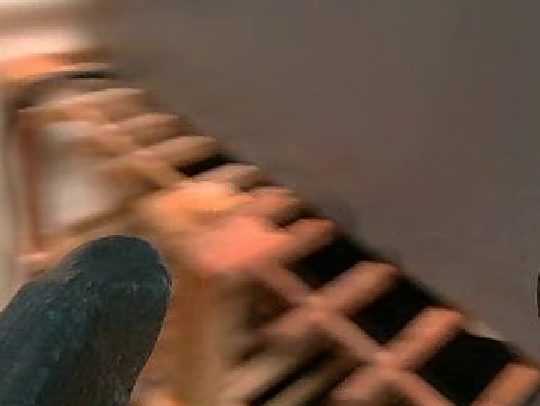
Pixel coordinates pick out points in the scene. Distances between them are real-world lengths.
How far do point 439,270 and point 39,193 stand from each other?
0.36m

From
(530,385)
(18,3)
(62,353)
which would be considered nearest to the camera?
(62,353)

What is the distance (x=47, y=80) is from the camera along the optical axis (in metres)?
0.47

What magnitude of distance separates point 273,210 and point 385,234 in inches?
2.79

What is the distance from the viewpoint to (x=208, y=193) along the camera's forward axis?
37.8cm

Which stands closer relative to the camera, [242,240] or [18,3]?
[242,240]

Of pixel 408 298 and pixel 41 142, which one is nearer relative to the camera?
pixel 408 298

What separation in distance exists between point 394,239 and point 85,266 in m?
0.27

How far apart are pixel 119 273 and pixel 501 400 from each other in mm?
261

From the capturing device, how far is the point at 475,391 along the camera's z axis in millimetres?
302

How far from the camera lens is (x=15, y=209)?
551 millimetres

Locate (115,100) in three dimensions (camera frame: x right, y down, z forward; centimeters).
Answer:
(-11.6, -7.7, 47.3)

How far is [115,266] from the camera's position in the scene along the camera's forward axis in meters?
0.08

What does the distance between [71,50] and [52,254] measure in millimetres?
188

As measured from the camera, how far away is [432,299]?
13.24 inches

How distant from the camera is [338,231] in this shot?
14.56 inches

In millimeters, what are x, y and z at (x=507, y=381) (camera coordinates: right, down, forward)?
(119, 89, 301)

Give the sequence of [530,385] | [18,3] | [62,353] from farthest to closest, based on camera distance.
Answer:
[18,3] → [530,385] → [62,353]

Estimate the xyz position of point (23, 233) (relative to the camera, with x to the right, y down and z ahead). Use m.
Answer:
(-0.220, 0.027, 0.565)

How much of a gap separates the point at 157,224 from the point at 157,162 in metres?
0.07

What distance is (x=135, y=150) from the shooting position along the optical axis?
427 millimetres

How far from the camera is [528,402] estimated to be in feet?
0.95

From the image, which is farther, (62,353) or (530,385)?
(530,385)
